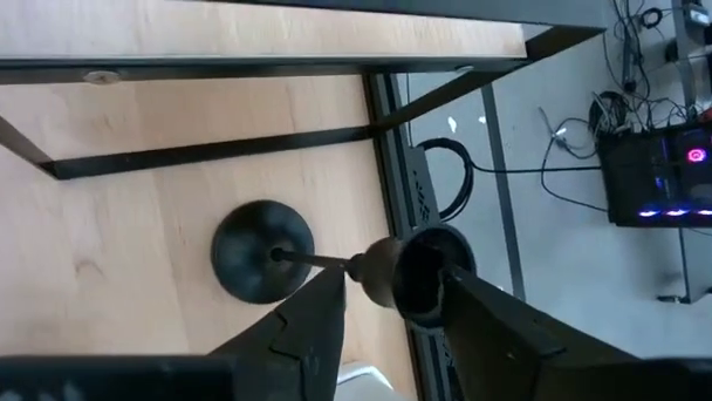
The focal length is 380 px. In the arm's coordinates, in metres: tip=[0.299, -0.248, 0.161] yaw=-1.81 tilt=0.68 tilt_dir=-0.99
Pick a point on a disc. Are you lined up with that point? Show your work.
Disc: pixel (264, 226)
Where the gripper would land if lowered vertically: (254, 269)
Gap right in the picture: about 0.005 m
Gap up in the picture: about 0.028 m
Picture right, in the arm's axes = (cos(yaw), sin(yaw)) = (cos(-1.81), sin(-1.81)) = (-0.237, -0.972)
Picture up, in the arm's axes = (-sin(yaw), cos(yaw)) = (0.972, -0.237)
Move = gap right * picture right + gap up * picture up = 0.005 * (-0.237, -0.972) + 0.028 * (0.972, -0.237) = (0.026, -0.011) m
Goal = tip + move = (0.299, -0.248) + (0.026, -0.011) = (0.325, -0.259) m
Length of the move = sqrt(0.026^2 + (-0.011)^2) = 0.028 m
Lined up (within 0.02 m)? 0.028 >= 0.02, so no
